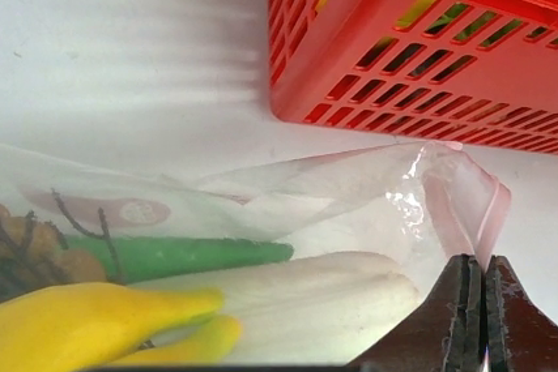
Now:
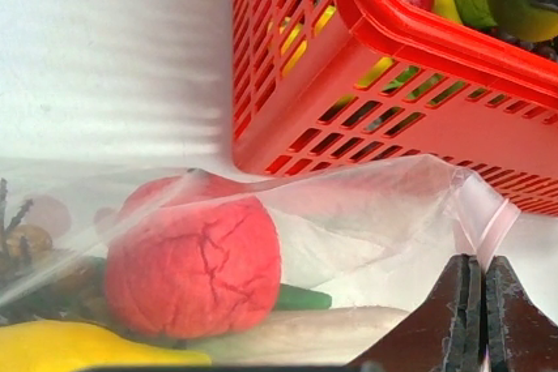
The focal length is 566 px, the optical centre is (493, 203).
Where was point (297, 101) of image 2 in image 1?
[330, 45]
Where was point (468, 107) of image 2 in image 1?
[526, 49]
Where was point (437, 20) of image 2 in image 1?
out of view
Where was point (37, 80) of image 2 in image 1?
[61, 24]
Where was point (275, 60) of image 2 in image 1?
out of view
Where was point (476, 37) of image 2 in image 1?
out of view
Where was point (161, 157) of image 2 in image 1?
[195, 106]
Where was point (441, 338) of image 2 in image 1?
on the gripper
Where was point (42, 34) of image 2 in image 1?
out of view
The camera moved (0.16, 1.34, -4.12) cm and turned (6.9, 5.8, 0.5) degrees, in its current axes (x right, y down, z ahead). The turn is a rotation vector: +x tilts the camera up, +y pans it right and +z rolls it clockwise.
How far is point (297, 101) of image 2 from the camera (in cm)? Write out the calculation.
Same point in image 1: (330, 45)
Lens distortion: small
Corrected for the turn = (330, 45) rotated by (-6.9, -5.8, -0.5) degrees = (270, 114)
Shift in x = 270 - 297 = -27 px
Pixels from centre = 270 - 493 = -223 px
Depth = (focal length * move right - pixels from centre * move ahead) / shift = (566 * 0.16 - (-223) * (-4.12)) / (-27) = (90.56 - 918.76) / (-27) = -828.2 / (-27) = 30.7 cm
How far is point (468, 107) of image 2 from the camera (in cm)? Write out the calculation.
Same point in image 1: (526, 49)
Lens distortion: small
Corrected for the turn = (526, 49) rotated by (-6.9, -5.8, -0.5) degrees = (467, 120)
Shift in y = 120 - 107 = 13 px
Pixels from centre = 120 - 203 = -83 px
Depth = (focal length * move down - pixels from centre * move ahead) / shift = (566 * 1.34 - (-83) * (-4.12)) / 13 = (758.44 - 341.96) / 13 = 416.48 / 13 = 32.0 cm
